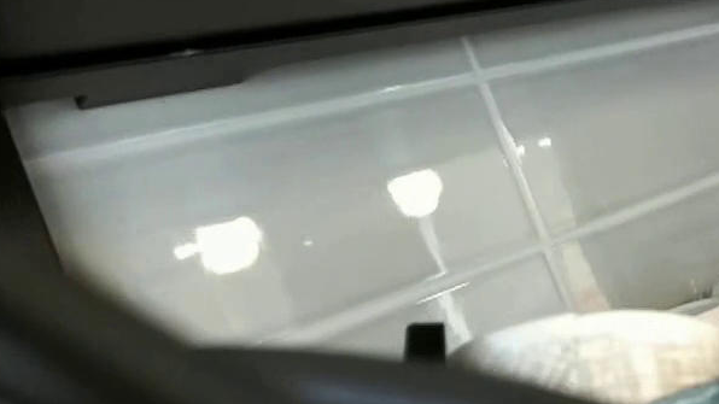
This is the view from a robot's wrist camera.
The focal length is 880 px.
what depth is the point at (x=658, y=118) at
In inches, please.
approximately 23.3 inches

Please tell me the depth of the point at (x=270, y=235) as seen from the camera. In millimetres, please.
approximately 429 millimetres

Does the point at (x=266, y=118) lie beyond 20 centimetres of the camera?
yes

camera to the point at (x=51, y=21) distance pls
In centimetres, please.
approximately 31.4 centimetres

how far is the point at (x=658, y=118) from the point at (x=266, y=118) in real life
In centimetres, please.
approximately 29.0 centimetres

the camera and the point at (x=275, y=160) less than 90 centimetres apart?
yes

